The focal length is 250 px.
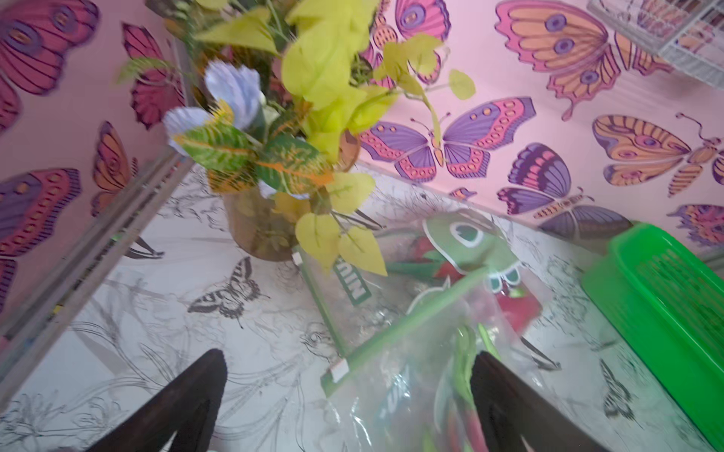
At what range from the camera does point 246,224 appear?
0.303 metres

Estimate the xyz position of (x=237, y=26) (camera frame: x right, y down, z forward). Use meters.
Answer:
(-0.078, -0.126, 0.175)

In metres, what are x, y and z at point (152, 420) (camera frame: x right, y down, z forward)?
(-0.050, 0.047, 0.064)

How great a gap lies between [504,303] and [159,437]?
356mm

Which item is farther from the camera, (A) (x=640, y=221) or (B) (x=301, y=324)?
(A) (x=640, y=221)

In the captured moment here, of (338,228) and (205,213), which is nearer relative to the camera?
(338,228)

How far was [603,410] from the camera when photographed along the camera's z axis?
0.383 m

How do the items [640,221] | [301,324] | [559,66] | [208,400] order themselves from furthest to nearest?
1. [640,221]
2. [559,66]
3. [301,324]
4. [208,400]

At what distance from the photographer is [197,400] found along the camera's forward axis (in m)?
0.078

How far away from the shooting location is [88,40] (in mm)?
284

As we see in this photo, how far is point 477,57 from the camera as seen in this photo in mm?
395

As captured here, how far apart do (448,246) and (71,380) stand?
0.419 meters

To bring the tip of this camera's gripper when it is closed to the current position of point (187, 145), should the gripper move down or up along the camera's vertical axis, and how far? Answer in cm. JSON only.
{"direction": "up", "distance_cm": 8.9}

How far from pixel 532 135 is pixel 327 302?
0.469 meters

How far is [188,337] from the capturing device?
0.284 metres

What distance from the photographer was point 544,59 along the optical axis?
384 mm

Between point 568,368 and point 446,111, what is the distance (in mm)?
449

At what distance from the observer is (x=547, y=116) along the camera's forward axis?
0.442 meters

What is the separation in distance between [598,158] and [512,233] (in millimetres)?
195

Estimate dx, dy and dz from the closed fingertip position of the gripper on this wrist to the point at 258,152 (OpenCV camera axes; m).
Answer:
(-0.064, -0.095, 0.080)

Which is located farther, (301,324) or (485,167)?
(485,167)

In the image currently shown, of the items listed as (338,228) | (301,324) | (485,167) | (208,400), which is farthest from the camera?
(485,167)

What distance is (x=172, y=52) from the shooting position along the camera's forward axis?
0.413 m

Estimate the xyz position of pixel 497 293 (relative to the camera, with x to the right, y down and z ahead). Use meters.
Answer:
(0.187, 0.086, 0.320)

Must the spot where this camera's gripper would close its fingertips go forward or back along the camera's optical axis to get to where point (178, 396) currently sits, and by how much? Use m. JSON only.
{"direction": "back", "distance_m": 0.024}

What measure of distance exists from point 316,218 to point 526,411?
173 mm

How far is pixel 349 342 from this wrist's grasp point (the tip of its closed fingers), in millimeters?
206
